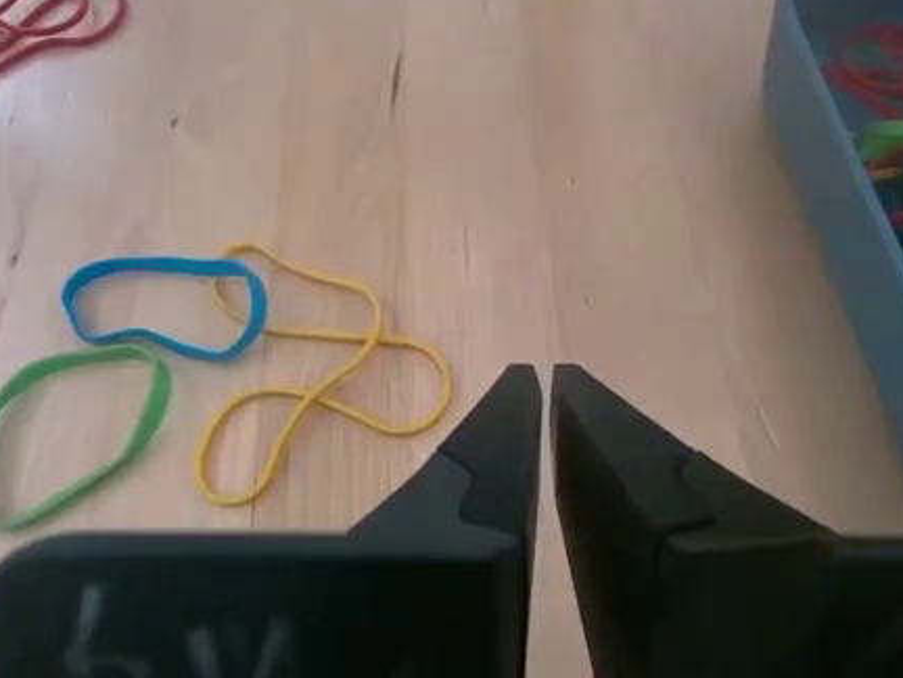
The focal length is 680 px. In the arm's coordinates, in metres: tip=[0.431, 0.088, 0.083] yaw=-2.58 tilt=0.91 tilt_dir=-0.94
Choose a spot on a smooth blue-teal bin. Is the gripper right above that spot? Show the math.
Smooth blue-teal bin: pixel (855, 239)
Going straight down, the gripper lands at: (547, 538)
Offset right in the image: about 0.088 m
Offset up in the image: about 0.068 m
Image right, in the arm's axes = (cos(yaw), sin(yaw)) = (cos(-2.58), sin(-2.58)) = (-0.846, -0.533)
Image up, in the arm's axes = (-sin(yaw), cos(yaw)) = (0.533, -0.846)
Move = offset right * image right + offset up * image up = 0.088 * (-0.846, -0.533) + 0.068 * (0.533, -0.846) = (-0.038, -0.104) m
Goal = tip + move = (0.431, 0.088) + (-0.038, -0.104) = (0.393, -0.016) m
Distance to move = sqrt((-0.038)^2 + (-0.104)^2) = 0.111 m
Lined up (within 0.02 m)? 0.111 >= 0.02, so no
